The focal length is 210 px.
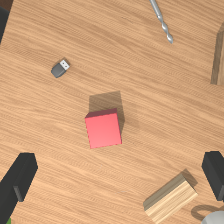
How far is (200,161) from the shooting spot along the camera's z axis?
36.1 cm

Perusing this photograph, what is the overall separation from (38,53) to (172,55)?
0.694 feet

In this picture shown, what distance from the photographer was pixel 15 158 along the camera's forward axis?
0.37m

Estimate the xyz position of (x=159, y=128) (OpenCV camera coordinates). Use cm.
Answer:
(8.0, 2.8, 35.3)

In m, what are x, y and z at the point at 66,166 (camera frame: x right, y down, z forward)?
(-0.078, 0.095, 0.368)

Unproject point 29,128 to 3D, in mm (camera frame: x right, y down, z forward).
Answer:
(-137, 27, 358)

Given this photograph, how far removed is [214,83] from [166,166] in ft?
0.52

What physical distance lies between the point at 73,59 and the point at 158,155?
8.33 inches

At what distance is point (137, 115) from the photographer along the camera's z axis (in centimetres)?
35.0

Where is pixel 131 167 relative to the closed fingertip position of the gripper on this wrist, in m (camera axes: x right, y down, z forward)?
(0.030, 0.070, 0.246)

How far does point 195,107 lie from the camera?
0.34 meters

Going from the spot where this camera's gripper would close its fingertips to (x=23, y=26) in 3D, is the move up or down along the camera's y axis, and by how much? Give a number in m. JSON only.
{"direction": "up", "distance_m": 0.159}

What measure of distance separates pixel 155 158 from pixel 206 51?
191 mm

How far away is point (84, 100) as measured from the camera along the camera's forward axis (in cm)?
34.7

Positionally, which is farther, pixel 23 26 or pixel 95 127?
pixel 23 26

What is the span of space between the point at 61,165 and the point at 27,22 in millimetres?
236

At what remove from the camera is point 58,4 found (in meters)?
0.32

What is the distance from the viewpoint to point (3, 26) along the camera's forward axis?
428 mm

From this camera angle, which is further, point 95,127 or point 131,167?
point 131,167

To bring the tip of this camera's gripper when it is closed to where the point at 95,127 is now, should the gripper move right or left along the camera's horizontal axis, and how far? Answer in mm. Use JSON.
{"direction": "left", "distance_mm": 29}

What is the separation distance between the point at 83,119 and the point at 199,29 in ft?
0.76

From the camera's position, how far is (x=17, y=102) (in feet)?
1.15

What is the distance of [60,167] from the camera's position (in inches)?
14.50
